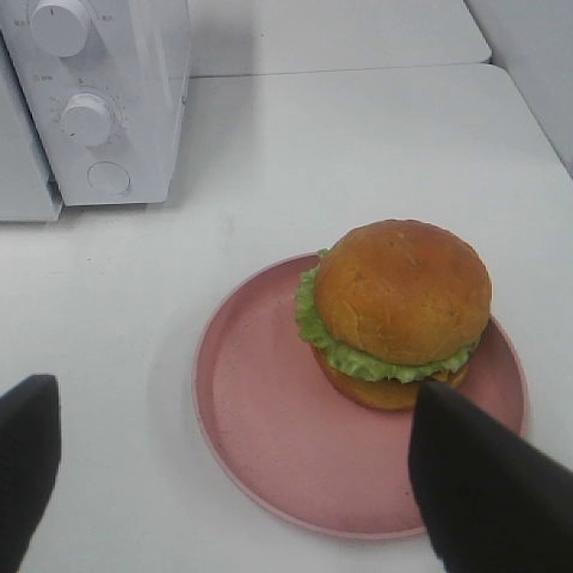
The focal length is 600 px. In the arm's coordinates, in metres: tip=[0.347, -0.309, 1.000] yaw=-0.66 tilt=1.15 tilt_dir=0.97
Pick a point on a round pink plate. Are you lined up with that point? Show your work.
Round pink plate: pixel (265, 419)
Spot straight below the gripper: below the image
Offset right in the image ≈ -0.009 m
Offset up in the image ≈ 0.139 m
Image right, in the arm's axes = (cos(yaw), sin(yaw)) = (cos(-0.66), sin(-0.66)) = (0.790, -0.613)
Image up, in the arm's axes = (-sin(yaw), cos(yaw)) = (0.613, 0.790)
Move = offset right × image right + offset up × image up = -0.009 × (0.790, -0.613) + 0.139 × (0.613, 0.790) = (0.078, 0.115) m
Target = tip + move = (0.347, -0.309) + (0.078, 0.115) = (0.425, -0.194) m
Length of the move = √(0.078² + 0.115²) = 0.139 m
Lined up (within 0.02 m)? 0.139 ≥ 0.02, so no
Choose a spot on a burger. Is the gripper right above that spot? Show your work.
Burger: pixel (402, 310)
Spot straight below the gripper: below the image
Offset right in the image ≈ 0.075 m
Offset up in the image ≈ 0.152 m
Image right, in the arm's axes = (cos(yaw), sin(yaw)) = (cos(-0.66), sin(-0.66)) = (0.790, -0.613)
Image up, in the arm's axes = (-sin(yaw), cos(yaw)) = (0.613, 0.790)
Move = offset right × image right + offset up × image up = 0.075 × (0.790, -0.613) + 0.152 × (0.613, 0.790) = (0.152, 0.074) m
Target = tip + move = (0.347, -0.309) + (0.152, 0.074) = (0.499, -0.235) m
Length of the move = √(0.152² + 0.074²) = 0.169 m
Lined up (within 0.02 m)? 0.169 ≥ 0.02, so no
